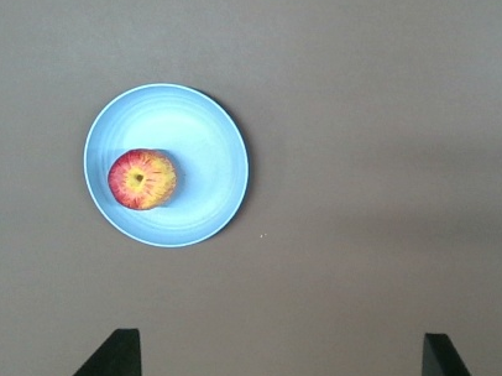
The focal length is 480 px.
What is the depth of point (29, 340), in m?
0.64
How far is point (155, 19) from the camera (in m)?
0.57
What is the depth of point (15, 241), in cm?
61.5
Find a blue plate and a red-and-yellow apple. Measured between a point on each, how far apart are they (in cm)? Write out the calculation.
Blue plate: pixel (173, 119), depth ≈ 58.2 cm
Red-and-yellow apple: pixel (142, 177), depth ≈ 54.1 cm
Difference in the image plane ≈ 7.5 cm
Depth difference = 58.2 - 54.1 = 4.1 cm
Distance = sqrt(difference in the image plane^2 + depth difference^2) = sqrt(7.5^2 + 4.1^2) = 8.5 cm
